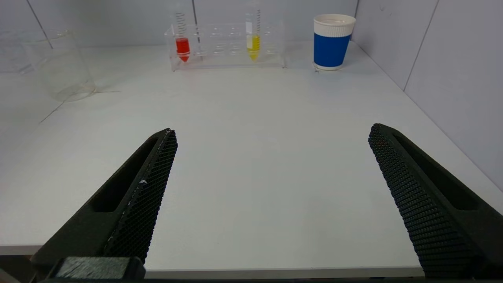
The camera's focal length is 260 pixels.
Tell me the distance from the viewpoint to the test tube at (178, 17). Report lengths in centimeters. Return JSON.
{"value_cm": 49.5}
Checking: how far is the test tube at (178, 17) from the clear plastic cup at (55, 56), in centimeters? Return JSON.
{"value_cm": 22.0}
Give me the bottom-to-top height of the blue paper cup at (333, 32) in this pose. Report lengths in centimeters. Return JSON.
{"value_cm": 9.0}
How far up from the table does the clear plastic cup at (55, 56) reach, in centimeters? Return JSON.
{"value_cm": 10.4}
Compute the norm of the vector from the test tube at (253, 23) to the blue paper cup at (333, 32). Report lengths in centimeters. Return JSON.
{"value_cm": 15.0}
